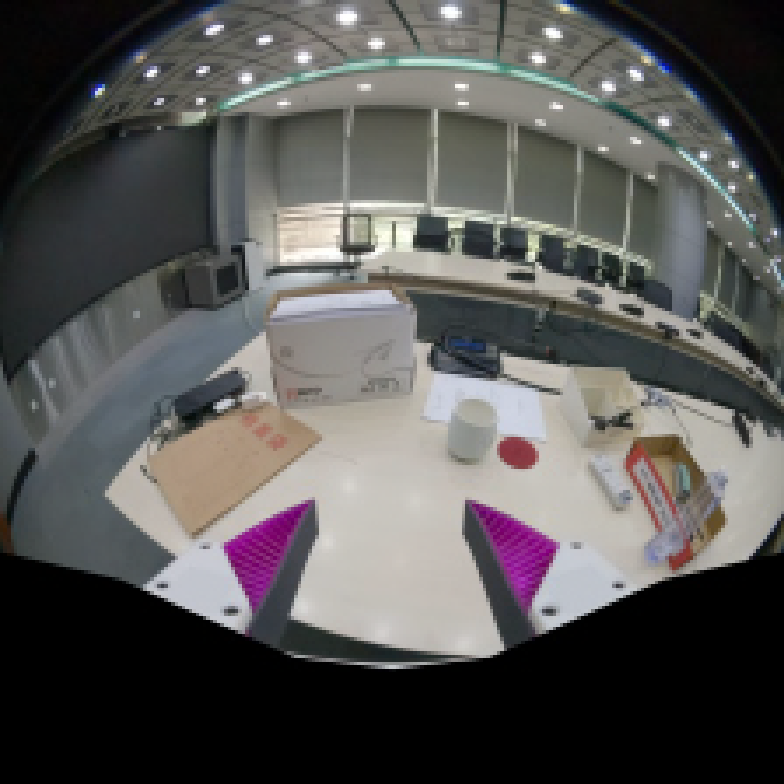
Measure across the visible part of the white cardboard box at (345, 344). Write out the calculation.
Actual span ~ 29.5 cm
Edge pixels: (272, 350), (411, 340)
Span in pixels = sqrt((411 - 272)**2 + (350 - 340)**2) = 139 px
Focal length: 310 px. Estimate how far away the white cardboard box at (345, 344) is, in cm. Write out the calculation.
Depth = focal length * actual span / span in pixels = 310 * 29.5 / 139 = 65.8 cm
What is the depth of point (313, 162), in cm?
391.4
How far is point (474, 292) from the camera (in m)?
1.809
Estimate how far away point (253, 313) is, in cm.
335.1
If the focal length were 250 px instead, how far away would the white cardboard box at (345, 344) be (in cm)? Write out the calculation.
Depth = focal length * actual span / span in pixels = 250 * 29.5 / 139 = 53.1 cm
